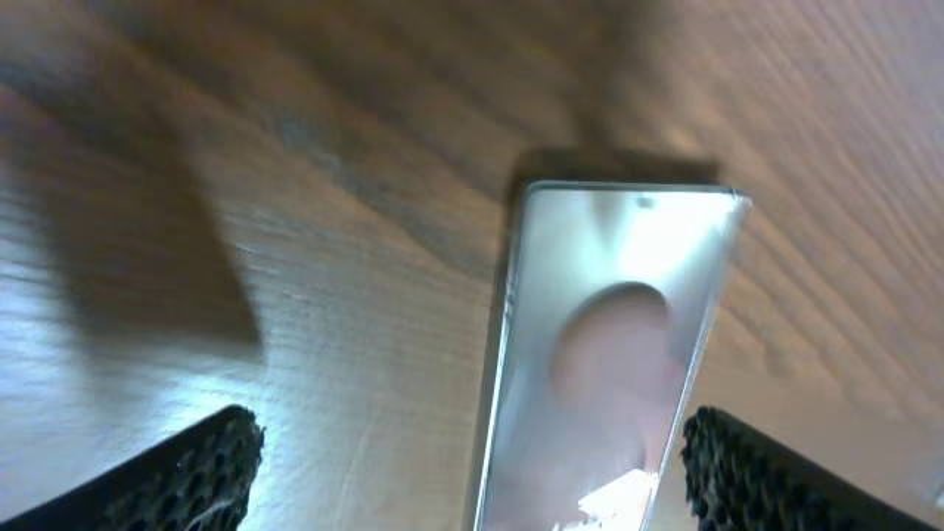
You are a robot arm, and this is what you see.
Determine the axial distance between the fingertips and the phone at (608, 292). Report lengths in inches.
About 1.9 inches along the axis.
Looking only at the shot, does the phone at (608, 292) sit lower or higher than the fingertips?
The phone at (608, 292) is higher in the shot.
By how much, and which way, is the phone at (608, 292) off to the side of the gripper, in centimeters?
Should be 3.9 centimeters to the right.
